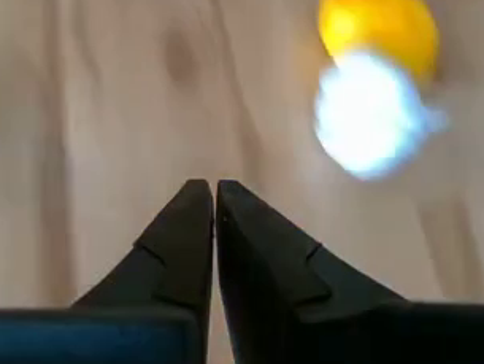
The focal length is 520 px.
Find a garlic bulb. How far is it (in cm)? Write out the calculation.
Pixel: (376, 123)
Endpoints: (327, 72), (409, 158)
Apparent size = √((409 - 327)² + (158 - 72)²) = 119 px
True size ≈ 6.0 cm
Depth = focal length × true size / apparent size = 520 × 6.0 / 119 = 26.2 cm
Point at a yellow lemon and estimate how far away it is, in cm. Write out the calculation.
Pixel: (376, 18)
Endpoints: (319, 3), (439, 43)
Apparent size = √((439 - 319)² + (43 - 3)²) = 126 px
True size ≈ 6.7 cm
Depth = focal length × true size / apparent size = 520 × 6.7 / 126 = 27.7 cm
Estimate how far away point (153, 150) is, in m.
0.261
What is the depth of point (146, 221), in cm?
24.6
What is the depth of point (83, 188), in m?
0.247
